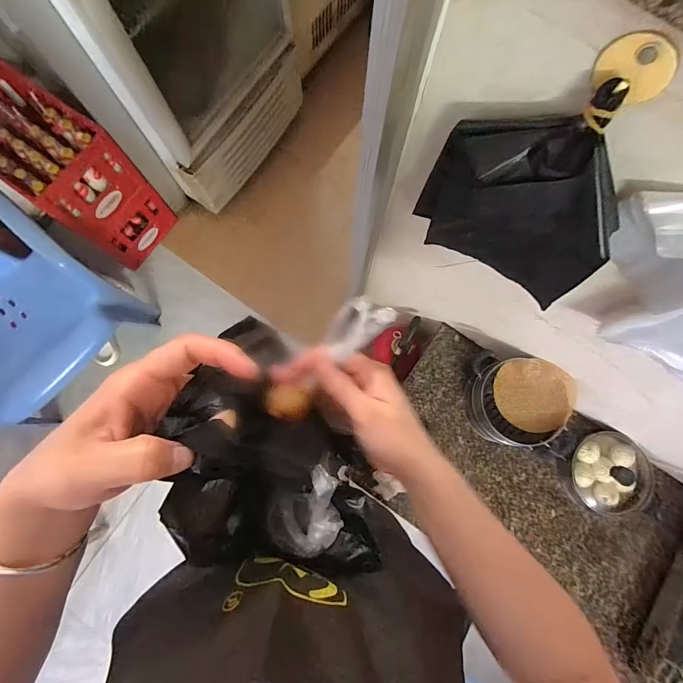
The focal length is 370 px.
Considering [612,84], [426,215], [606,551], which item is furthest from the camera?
[606,551]

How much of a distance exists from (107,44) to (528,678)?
3.986 feet

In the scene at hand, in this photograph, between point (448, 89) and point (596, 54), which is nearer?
point (596, 54)

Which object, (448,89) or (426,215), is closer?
(448,89)

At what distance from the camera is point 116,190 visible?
116.3 centimetres

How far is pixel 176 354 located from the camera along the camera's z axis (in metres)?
0.193

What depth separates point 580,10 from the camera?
0.268m

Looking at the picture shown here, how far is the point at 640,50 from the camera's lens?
0.263 meters

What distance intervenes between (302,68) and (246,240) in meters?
0.647

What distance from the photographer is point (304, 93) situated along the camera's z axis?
1.397 metres

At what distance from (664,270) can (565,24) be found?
10.31 inches

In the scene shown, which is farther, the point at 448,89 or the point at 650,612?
the point at 650,612

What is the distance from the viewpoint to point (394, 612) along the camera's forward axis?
0.287 m

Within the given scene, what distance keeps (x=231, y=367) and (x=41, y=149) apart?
131.3 cm

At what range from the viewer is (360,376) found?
0.288 m

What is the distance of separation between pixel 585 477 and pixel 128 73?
1428mm

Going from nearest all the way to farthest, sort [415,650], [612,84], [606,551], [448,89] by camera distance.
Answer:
[415,650] → [612,84] → [448,89] → [606,551]

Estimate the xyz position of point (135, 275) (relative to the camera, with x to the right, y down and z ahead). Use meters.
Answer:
(-0.813, -0.261, 1.450)

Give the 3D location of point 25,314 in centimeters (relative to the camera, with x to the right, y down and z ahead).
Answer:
(-100.7, -8.5, 117.3)

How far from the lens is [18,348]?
1.139 meters

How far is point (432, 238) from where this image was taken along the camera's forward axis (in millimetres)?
515

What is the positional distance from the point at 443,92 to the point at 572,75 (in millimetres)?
126

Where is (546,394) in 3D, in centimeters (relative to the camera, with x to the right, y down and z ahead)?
(42.8, 11.0, 76.7)
